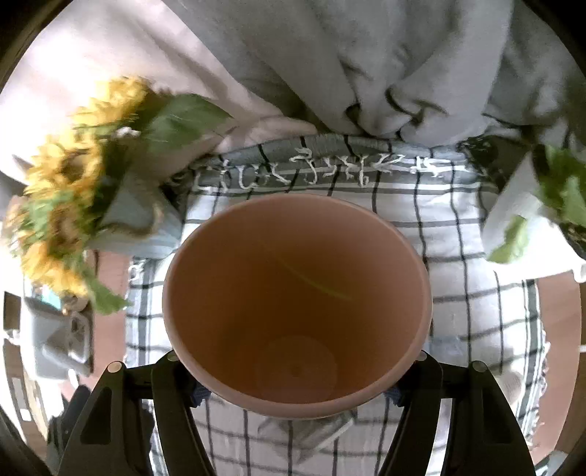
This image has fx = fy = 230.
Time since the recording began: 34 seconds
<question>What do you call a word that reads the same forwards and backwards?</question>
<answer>a palindrome</answer>
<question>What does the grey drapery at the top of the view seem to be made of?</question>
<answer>soft woven fabric</answer>
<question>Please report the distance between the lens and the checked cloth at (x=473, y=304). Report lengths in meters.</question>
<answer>0.220 meters</answer>
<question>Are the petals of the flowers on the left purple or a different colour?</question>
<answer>Yellow</answer>
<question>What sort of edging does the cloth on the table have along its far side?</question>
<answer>a knotted fringe</answer>
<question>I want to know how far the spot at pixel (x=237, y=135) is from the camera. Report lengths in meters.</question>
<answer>0.304 meters</answer>
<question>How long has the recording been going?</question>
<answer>The recording has been going for 34 seconds.</answer>
